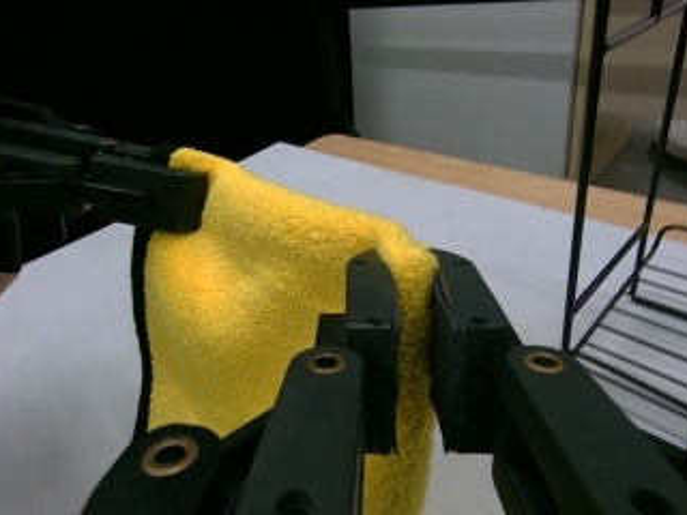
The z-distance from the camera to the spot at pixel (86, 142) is 190 mm.
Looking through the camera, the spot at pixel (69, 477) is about 284 mm away.
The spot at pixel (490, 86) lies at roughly 1474 mm from the camera.
